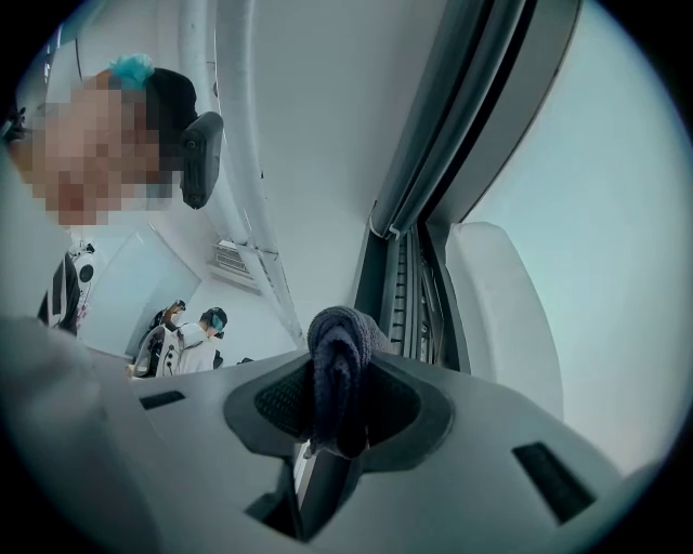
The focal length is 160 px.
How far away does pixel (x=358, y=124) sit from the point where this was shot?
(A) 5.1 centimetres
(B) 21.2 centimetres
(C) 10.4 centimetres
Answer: B
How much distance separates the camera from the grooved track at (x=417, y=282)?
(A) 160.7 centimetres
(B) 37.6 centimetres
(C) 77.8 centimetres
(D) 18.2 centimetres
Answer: D
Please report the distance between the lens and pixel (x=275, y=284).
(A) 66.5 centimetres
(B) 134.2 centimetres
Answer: B
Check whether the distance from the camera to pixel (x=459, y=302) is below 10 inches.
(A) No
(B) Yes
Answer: B
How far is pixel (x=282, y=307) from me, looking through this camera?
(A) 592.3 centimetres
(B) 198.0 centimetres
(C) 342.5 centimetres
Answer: B
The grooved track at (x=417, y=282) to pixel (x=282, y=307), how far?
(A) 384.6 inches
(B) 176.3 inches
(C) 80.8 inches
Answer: C
